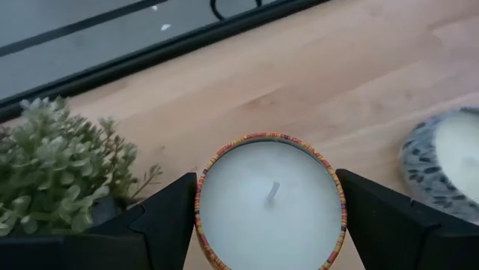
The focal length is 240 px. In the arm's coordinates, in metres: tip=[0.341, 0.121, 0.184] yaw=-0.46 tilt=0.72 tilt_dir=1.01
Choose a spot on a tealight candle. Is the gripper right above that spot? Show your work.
Tealight candle: pixel (270, 206)
Where the gripper would land: (263, 179)
Error right in the picture ≈ 0.001 m
Error up in the picture ≈ -0.013 m
Picture right, in the arm's axes = (cos(yaw), sin(yaw)) = (cos(-0.46), sin(-0.46)) = (0.896, -0.444)
Picture up, in the arm's axes = (-sin(yaw), cos(yaw)) = (0.444, 0.896)
Move = error right × picture right + error up × picture up = 0.001 × (0.896, -0.444) + (-0.013) × (0.444, 0.896) = (-0.005, -0.012) m
New position = tip + move = (0.341, 0.121) + (-0.005, -0.012) = (0.336, 0.109) m
Length of the move = √((-0.005)² + (-0.012)²) = 0.013 m
Lined up (within 0.02 m)? 0.013 < 0.02, so yes
